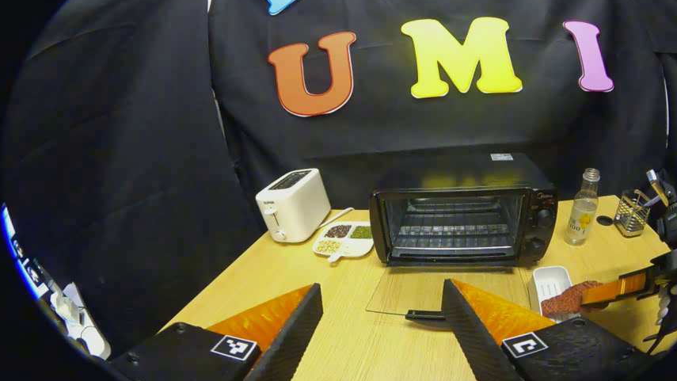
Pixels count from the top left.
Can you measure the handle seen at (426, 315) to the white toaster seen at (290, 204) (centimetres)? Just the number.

41.8

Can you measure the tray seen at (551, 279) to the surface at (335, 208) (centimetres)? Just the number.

67.3

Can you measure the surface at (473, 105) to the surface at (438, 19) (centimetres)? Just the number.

32.3

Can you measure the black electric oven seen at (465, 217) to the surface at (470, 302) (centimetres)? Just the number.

46.3

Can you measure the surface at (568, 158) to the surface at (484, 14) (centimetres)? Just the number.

57.4

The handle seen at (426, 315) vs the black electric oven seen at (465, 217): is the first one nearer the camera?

Yes.

